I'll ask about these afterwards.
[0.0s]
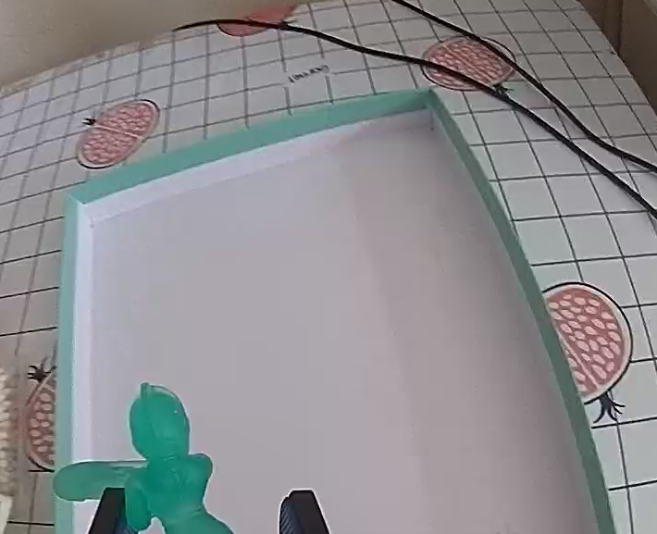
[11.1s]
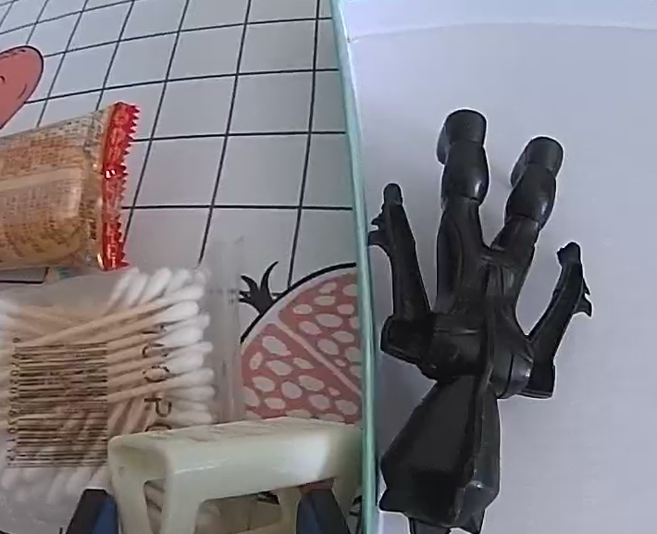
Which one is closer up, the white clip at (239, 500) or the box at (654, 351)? white clip
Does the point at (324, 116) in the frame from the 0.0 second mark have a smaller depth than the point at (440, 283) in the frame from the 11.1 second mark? no
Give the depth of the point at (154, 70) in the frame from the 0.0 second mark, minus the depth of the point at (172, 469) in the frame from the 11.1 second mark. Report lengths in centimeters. 33.6
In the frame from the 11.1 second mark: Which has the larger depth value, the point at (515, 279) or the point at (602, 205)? point at (602, 205)
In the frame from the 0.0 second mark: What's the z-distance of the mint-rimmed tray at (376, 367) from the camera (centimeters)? 26.4
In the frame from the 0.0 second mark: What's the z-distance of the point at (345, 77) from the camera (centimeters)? 38.8
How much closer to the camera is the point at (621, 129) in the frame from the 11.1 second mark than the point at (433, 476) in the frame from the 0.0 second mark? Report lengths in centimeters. 6.3
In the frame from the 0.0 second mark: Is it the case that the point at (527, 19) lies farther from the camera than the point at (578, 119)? yes
